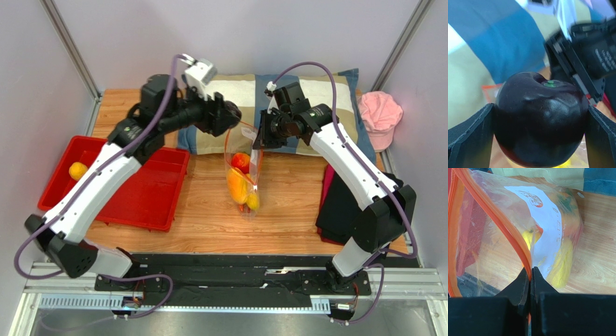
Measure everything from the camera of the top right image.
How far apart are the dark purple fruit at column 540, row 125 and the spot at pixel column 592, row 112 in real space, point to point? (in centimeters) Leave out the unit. 3.3
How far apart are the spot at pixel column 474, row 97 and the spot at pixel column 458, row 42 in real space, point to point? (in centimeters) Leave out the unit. 11.3
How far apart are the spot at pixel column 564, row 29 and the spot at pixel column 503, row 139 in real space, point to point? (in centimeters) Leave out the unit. 15.7
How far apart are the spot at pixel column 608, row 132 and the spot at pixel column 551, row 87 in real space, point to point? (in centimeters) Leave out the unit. 4.5
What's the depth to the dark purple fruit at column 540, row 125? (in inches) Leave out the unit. 4.7
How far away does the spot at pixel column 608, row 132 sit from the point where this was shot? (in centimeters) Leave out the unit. 9.4
